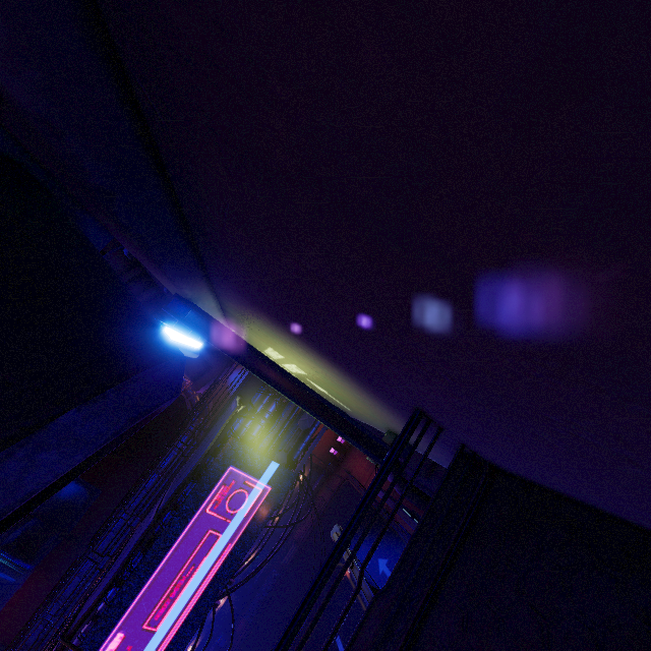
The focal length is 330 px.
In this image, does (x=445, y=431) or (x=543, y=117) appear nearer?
(x=543, y=117)

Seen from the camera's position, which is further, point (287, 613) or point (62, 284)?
point (287, 613)

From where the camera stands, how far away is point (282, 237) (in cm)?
193

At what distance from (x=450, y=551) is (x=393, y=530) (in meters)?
25.1

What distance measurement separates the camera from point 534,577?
2.88 meters

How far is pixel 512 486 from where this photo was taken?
360 centimetres

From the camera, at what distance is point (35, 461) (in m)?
1.61

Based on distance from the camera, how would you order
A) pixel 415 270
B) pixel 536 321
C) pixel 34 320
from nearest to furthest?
pixel 536 321 → pixel 415 270 → pixel 34 320

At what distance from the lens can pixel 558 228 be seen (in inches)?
32.3

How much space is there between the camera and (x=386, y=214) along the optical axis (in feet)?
3.86

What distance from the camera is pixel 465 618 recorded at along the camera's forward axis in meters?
3.13

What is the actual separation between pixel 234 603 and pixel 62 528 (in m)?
25.4

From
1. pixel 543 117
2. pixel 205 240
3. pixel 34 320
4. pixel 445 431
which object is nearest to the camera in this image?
pixel 543 117

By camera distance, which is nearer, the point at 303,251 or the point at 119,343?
the point at 303,251

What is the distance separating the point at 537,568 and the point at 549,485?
709 mm

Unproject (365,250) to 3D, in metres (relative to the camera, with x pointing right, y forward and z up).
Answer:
(0.18, 1.48, 0.34)

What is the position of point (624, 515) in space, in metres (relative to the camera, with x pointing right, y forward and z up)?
(2.26, 2.46, -1.43)

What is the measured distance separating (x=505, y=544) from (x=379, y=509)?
1257mm

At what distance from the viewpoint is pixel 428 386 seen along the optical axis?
2695mm

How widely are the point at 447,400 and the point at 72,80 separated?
3008 mm

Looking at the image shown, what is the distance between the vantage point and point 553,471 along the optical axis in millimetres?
2600

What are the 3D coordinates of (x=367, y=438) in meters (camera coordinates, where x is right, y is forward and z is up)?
(0.82, 6.34, -2.21)

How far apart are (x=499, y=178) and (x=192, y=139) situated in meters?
1.43
